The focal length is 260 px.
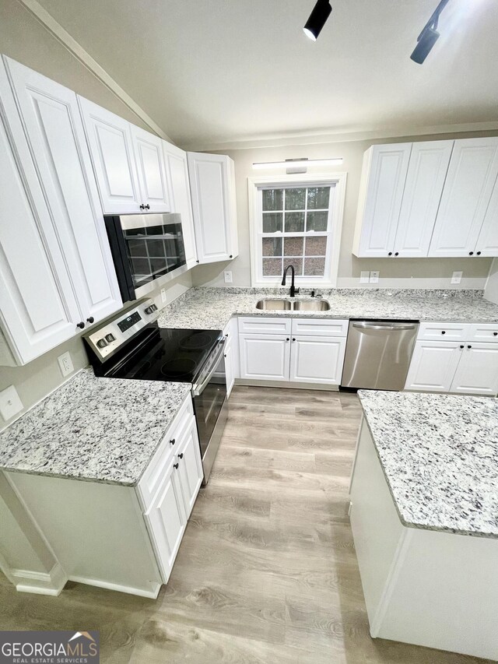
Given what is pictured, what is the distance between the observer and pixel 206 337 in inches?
80.0

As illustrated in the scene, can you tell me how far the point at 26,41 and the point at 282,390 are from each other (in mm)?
2973

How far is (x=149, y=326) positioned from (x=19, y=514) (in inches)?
51.2

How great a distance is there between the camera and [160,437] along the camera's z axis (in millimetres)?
1094

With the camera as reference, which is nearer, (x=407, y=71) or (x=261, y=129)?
(x=407, y=71)

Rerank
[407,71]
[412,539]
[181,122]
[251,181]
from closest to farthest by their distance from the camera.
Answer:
[412,539], [407,71], [181,122], [251,181]

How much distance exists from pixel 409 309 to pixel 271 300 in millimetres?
1413

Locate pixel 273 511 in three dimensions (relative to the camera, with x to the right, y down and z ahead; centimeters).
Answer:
(16, 119, 169)

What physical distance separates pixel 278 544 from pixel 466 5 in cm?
281

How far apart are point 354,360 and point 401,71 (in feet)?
7.07

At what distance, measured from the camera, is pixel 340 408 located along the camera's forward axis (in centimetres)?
258

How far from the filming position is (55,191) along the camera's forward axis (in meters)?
1.04

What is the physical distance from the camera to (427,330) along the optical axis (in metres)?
2.37

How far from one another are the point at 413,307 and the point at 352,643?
2456mm

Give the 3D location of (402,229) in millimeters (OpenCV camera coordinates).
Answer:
(1459, -975, 2426)

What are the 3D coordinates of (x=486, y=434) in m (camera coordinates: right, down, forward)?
(0.99, 0.43, 1.06)

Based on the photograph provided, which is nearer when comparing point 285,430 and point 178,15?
point 178,15

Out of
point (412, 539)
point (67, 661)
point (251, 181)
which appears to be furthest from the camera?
point (251, 181)

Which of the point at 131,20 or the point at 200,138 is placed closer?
the point at 131,20

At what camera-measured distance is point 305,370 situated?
2.74m

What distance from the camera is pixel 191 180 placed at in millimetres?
2314

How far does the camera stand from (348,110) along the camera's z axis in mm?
2045

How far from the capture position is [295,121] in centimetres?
223
